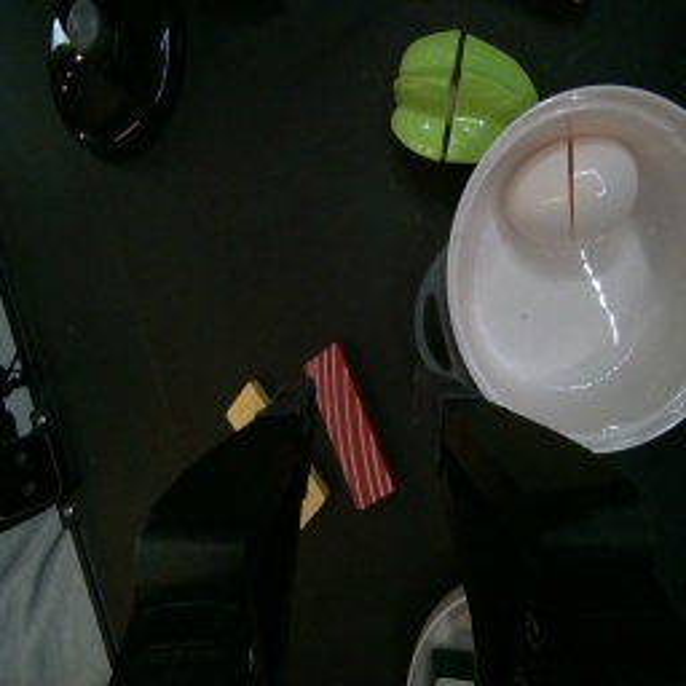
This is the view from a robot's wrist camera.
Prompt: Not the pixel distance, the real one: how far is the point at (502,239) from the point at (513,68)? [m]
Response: 0.063 metres

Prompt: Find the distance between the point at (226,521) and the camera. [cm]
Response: 7.4 centimetres

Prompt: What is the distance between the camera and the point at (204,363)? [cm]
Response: 28.8 centimetres

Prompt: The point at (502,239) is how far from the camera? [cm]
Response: 22.8 centimetres

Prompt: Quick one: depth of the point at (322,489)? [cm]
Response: 26.2 centimetres

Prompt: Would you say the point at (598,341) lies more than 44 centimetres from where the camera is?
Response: No

